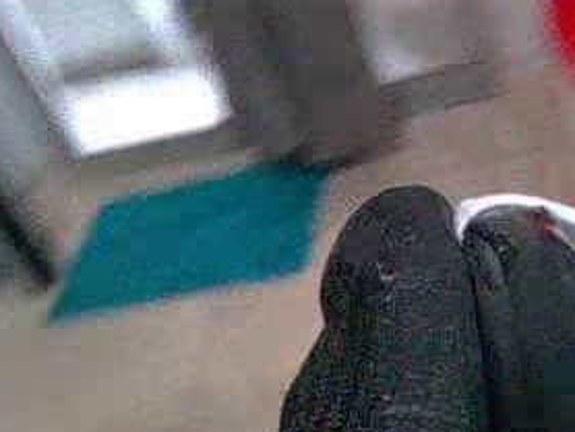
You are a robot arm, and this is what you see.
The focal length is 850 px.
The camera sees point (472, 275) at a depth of 7.8 centimetres.
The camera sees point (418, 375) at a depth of 6.3 centimetres.
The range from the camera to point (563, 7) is 60.8 centimetres.
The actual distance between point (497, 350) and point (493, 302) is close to 0.6 centimetres.
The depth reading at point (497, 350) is 6.8 centimetres.
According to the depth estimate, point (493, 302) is 7.3 centimetres from the camera.
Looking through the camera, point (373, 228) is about 8.4 centimetres away.
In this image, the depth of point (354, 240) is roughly 8.3 centimetres.
